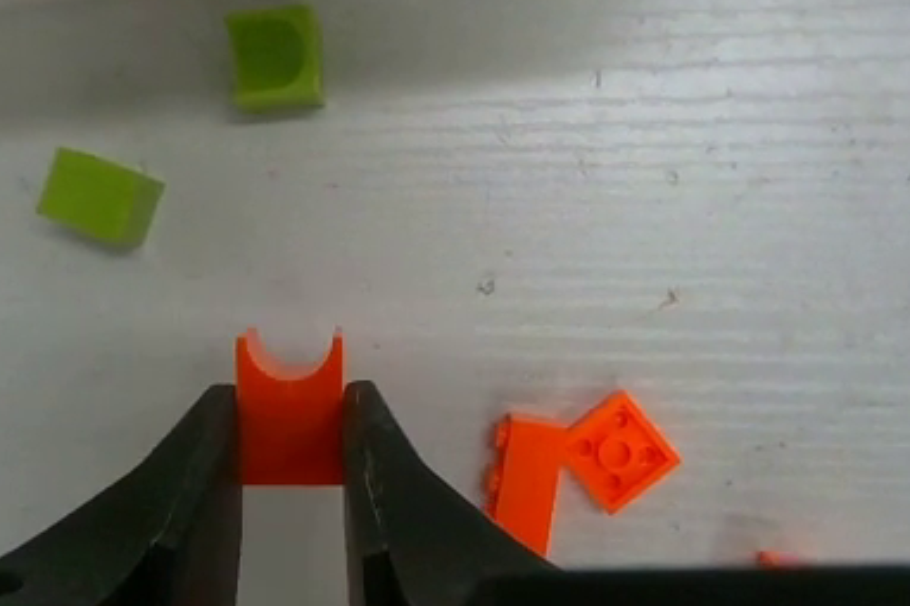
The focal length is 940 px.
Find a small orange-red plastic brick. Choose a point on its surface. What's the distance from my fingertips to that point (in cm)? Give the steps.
Where the fingertips would meet: at (294, 404), depth ≈ 14.9 cm
Small orange-red plastic brick: at (621, 455), depth ≈ 16.6 cm
Ahead = object depth - fingertip depth = 16.6 - 14.9 = 1.7 cm
Right of the fingertips ≈ 5.7 cm
Down from the fingertips ≈ 1.1 cm
Total distance = √(ahead² + right² + down²) = √(1.7² + 5.7² + 1.1²) = 6.0 cm
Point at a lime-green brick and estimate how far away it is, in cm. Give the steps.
Position in the image: (98, 198)
Edges: (49, 181), (151, 218)
Size in pixels = √((151 - 49)² + (218 - 181)²) = 109 px
Real size ≈ 1.9 cm
Depth = focal length × real size / size in pixels = 940 × 1.9 / 109 = 16.4 cm
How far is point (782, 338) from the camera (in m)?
0.17
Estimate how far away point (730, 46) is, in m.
0.17
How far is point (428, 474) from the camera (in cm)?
10.2
